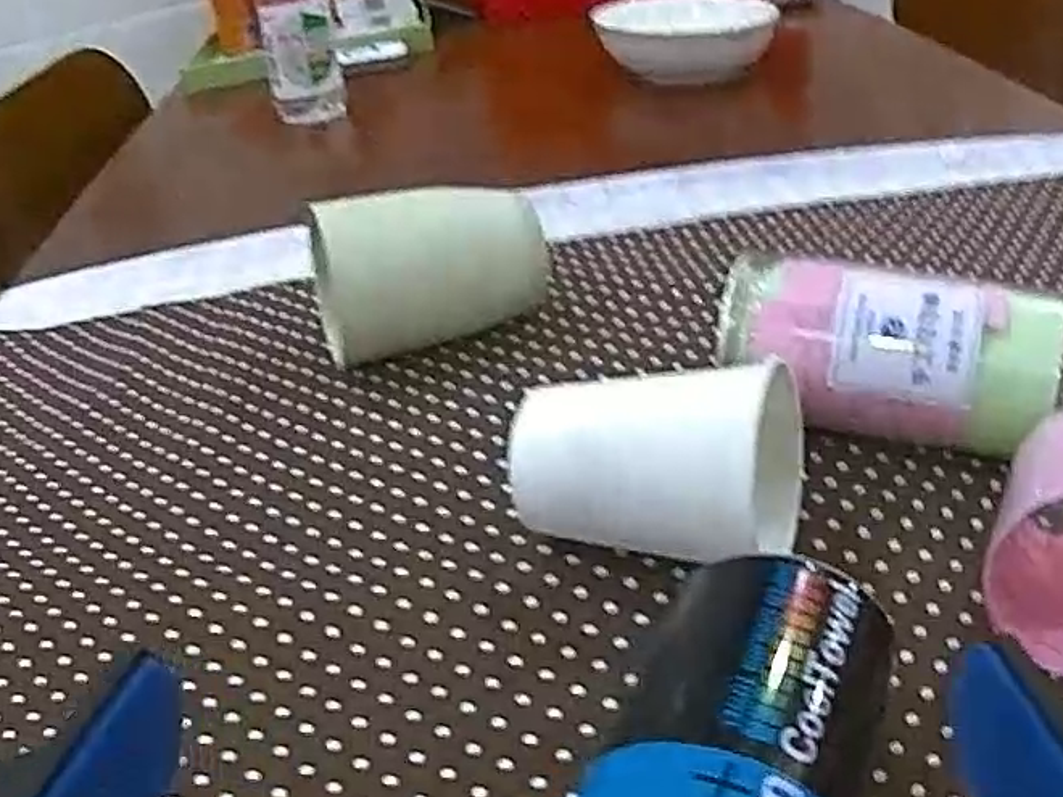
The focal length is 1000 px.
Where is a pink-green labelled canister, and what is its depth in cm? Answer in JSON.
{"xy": [905, 358], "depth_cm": 34.9}
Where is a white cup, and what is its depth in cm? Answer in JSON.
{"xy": [691, 459], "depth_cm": 30.3}
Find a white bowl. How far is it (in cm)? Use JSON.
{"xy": [674, 39], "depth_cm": 80.5}
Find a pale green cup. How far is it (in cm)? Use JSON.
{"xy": [413, 264], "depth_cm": 44.7}
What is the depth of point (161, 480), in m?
0.412
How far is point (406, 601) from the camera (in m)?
0.338
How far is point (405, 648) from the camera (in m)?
0.322
